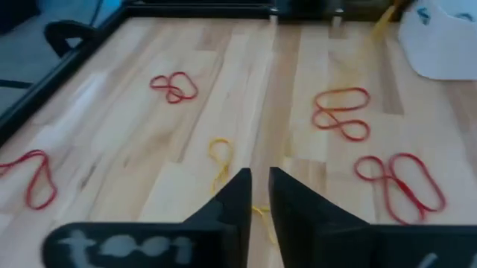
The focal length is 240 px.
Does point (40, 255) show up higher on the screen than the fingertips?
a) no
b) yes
a) no
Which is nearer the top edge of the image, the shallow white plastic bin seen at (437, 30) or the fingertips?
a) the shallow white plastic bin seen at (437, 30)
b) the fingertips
a) the shallow white plastic bin seen at (437, 30)
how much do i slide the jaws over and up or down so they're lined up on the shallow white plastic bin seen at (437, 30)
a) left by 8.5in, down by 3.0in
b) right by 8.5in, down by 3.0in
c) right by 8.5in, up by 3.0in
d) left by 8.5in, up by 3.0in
c) right by 8.5in, up by 3.0in
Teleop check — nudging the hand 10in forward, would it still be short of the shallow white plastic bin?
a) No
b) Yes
a) No
